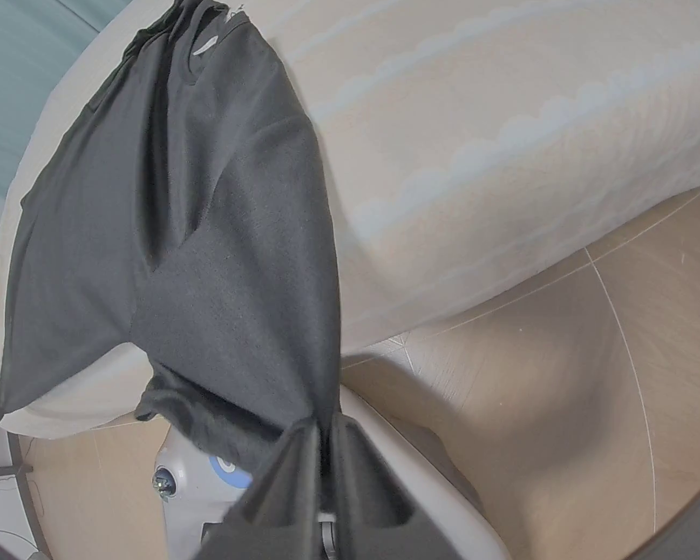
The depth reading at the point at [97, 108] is 27 centimeters.
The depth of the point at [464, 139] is 12 centimeters.
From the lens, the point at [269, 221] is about 13 centimeters away.
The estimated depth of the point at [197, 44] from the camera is 21 centimeters.
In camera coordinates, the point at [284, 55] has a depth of 17 centimeters.
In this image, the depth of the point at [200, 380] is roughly 14 centimeters.
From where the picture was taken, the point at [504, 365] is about 44 centimeters away.
